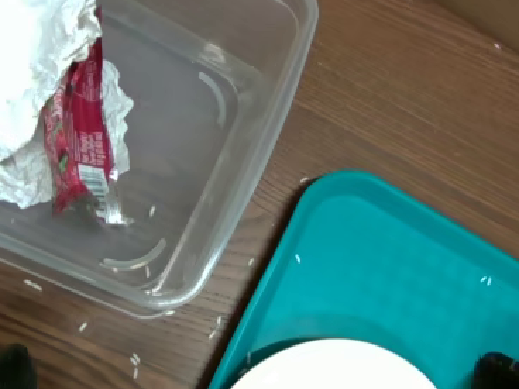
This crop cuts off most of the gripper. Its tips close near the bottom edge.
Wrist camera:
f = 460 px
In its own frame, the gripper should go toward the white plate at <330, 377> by 2 in to the right and 6 in down.
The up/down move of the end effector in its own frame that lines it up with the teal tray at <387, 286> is 5 in down.
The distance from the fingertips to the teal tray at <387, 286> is 10 in.
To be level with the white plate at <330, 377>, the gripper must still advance 6 in.
